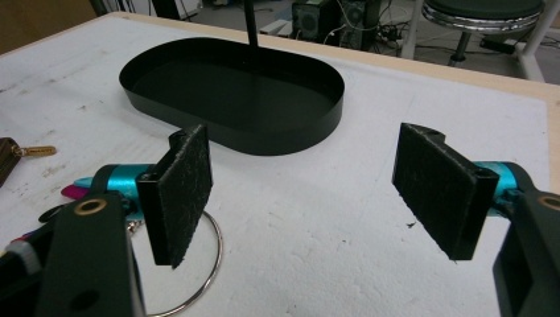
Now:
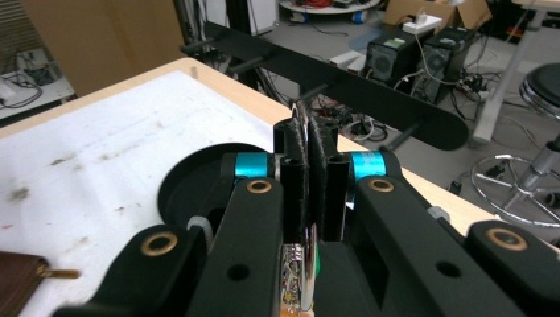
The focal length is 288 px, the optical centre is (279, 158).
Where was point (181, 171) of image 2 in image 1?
[136, 69]
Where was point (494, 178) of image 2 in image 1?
hidden
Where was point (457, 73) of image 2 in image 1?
[375, 25]
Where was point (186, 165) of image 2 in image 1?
[139, 64]
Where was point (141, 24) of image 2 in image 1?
[52, 15]
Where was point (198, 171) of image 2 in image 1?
[154, 70]
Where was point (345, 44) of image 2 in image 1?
[271, 18]
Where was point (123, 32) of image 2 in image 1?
[31, 25]
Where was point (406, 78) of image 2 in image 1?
[332, 33]
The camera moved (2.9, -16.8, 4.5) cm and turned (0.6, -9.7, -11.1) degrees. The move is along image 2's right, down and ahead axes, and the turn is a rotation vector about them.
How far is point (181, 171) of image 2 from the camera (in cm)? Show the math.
Match in image 1: (136, 69)
Lens distortion: small
Corrected for the turn = (136, 69) rotated by (-0.6, 9.7, 11.1) degrees = (210, 58)
Shift in y = 58 - 171 = -113 px
Pixels from centre = 58 - 158 = -100 px
Depth = (focal length × move down - pixels from centre × move ahead) / shift = (288 × (-16.8) - (-100) × 4.5) / (-113) = (-4838.4 - (-450)) / (-113) = -4388.4 / (-113) = 38.8 cm
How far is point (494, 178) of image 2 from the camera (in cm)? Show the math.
Match in image 1: hidden, so can't triangulate
Estimated depth ≈ 110.4 cm
